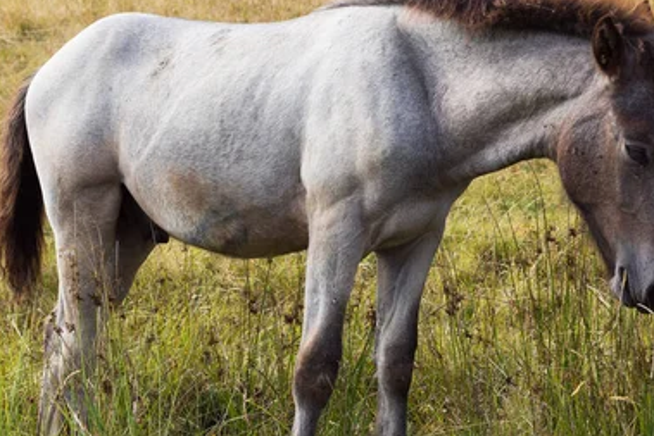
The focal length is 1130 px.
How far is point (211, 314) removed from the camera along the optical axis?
555cm

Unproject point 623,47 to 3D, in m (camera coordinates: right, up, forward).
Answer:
(0.95, 0.55, 3.56)

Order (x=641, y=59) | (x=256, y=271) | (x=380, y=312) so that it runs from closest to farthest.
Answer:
1. (x=641, y=59)
2. (x=380, y=312)
3. (x=256, y=271)

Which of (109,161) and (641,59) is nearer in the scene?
(641,59)

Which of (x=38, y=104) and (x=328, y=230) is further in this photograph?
(x=38, y=104)

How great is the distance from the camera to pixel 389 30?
4028 millimetres

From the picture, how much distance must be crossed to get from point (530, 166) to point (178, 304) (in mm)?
3063

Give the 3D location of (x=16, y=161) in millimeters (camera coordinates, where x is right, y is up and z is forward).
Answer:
(-1375, 253, 5083)

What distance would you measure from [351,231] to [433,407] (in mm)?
1101

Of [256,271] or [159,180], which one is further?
[256,271]

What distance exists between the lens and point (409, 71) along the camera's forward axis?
3.93 m

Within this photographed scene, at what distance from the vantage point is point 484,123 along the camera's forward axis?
12.5 feet

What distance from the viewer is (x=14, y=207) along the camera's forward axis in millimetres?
5146

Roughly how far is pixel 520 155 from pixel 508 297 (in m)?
1.43

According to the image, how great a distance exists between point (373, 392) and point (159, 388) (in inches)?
35.8

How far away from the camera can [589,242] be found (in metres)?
3.96

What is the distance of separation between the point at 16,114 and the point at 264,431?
1807 millimetres

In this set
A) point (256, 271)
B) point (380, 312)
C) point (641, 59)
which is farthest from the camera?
point (256, 271)

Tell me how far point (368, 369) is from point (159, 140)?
4.54 feet

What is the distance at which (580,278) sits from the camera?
4308 mm

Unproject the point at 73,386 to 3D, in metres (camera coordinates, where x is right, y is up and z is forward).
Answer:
(-0.92, -0.61, 4.16)

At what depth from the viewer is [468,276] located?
21.2 ft

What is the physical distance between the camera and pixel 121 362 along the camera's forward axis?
14.2 feet
